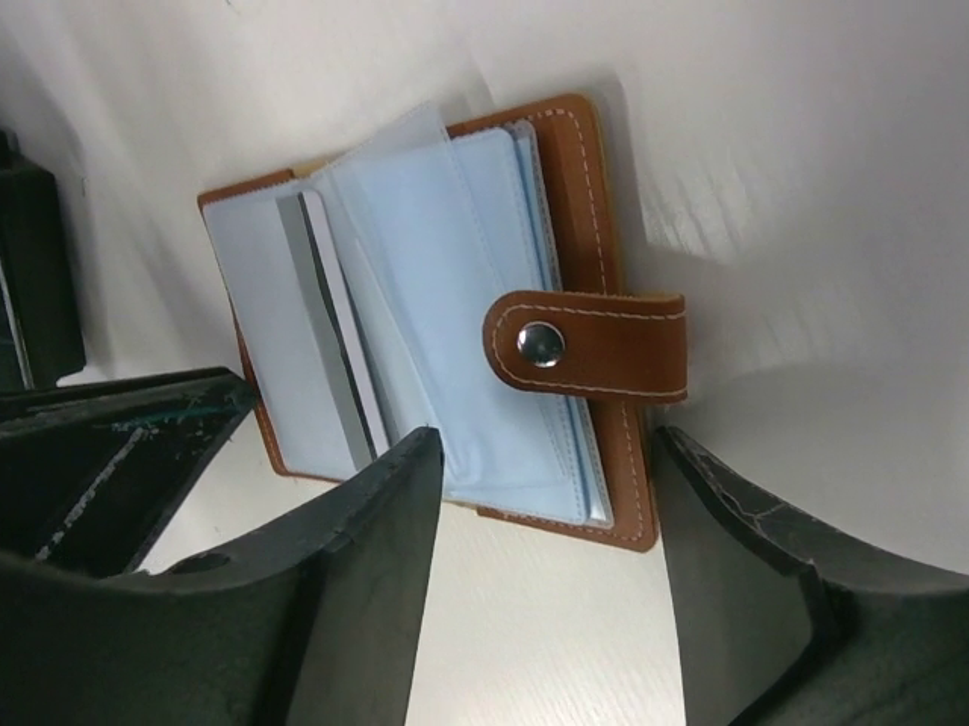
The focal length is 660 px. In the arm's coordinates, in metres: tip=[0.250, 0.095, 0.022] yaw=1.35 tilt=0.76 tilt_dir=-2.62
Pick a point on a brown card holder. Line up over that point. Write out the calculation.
Brown card holder: pixel (620, 369)
Spot straight below the gripper: (557, 430)
Gap right in the picture ≈ 0.018 m
Gap up in the picture ≈ 0.020 m
Picture right, in the arm's axes = (cos(yaw), sin(yaw)) = (cos(1.35), sin(1.35)) = (0.219, 0.976)
Picture up, in the arm's axes = (-sin(yaw), cos(yaw)) = (-0.976, 0.219)
Move = gap right × picture right + gap up × picture up = 0.018 × (0.219, 0.976) + 0.020 × (-0.976, 0.219) = (-0.016, 0.022) m
Goal = tip + move = (0.250, 0.095) + (-0.016, 0.022) = (0.234, 0.117) m
Distance to move = √((-0.016)² + 0.022²) = 0.027 m
Lined up already (within 0.02 m)? 0.027 ≥ 0.02, so no
